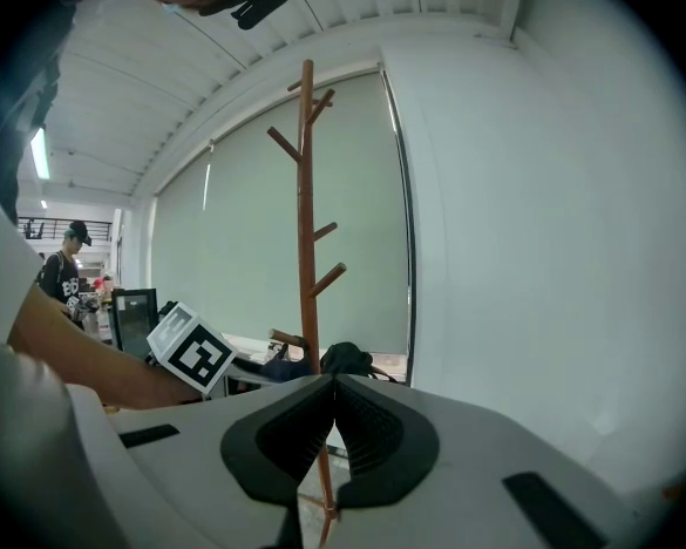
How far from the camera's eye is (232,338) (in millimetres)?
1269

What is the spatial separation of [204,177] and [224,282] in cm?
118.2

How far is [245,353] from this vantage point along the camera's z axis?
1208 mm

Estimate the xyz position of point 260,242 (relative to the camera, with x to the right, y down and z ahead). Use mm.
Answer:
(-561, -225, 1143)

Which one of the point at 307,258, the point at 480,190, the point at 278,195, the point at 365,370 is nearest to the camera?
the point at 307,258

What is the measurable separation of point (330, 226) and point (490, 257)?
0.612 meters

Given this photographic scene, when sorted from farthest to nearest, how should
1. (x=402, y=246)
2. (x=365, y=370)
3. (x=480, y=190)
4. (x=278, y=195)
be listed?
(x=278, y=195), (x=402, y=246), (x=365, y=370), (x=480, y=190)

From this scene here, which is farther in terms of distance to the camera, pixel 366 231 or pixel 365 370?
pixel 366 231

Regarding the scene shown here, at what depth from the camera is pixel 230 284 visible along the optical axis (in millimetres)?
1261

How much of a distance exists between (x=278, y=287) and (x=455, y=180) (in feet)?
3.604

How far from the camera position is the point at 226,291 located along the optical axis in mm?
1280

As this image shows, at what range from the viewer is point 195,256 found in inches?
57.74

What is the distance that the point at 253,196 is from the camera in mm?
1173

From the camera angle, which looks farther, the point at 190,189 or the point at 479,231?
the point at 190,189

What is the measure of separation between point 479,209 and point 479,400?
31.39 inches

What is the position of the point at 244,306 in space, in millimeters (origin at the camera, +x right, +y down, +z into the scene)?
(-736, 236, 1208)

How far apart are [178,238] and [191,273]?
0.566m

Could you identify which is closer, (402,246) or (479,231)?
(479,231)

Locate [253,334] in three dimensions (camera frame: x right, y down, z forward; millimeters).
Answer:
(-658, 442, 1182)

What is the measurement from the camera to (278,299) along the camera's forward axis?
3.600 ft

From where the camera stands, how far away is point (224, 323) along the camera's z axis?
1304mm

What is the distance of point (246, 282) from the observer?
119.5 cm

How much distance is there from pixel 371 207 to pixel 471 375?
924 mm
